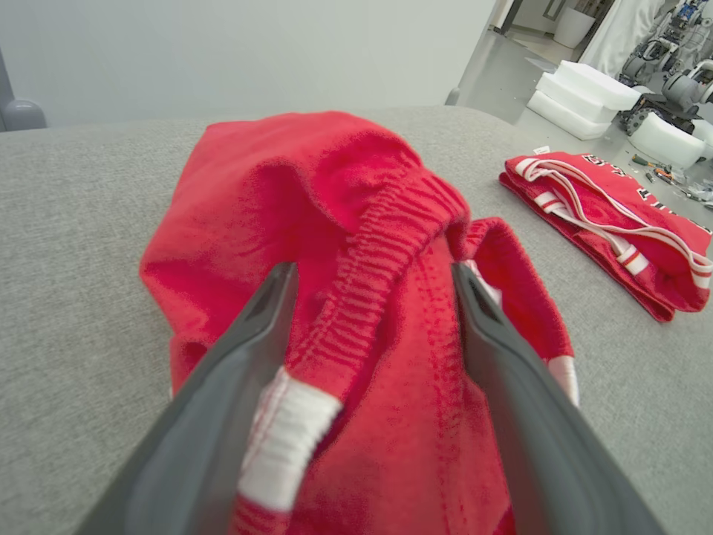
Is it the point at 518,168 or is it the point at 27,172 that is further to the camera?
the point at 518,168

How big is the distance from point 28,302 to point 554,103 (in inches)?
90.95

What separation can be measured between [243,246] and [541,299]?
118mm

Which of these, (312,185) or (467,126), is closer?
(312,185)

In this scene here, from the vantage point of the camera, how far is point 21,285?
0.452 ft

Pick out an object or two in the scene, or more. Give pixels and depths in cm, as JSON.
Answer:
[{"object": "waistband", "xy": [368, 274], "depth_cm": 8.8}]

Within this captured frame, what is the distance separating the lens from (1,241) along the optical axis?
14.9 cm

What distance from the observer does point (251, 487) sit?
0.240ft

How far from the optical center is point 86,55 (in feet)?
1.448

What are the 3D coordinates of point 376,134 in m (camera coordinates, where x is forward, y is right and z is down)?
(0.096, 0.006, -0.036)

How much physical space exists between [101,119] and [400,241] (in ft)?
1.941

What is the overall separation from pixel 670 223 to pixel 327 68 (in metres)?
0.612

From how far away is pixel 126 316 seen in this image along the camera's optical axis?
141mm

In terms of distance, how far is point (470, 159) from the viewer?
349mm

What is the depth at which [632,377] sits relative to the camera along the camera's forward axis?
0.206 metres

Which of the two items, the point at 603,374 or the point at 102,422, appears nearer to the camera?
the point at 102,422

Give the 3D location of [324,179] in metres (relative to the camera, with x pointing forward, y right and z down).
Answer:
(0.094, -0.008, -0.023)

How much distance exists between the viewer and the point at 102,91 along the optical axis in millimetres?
480
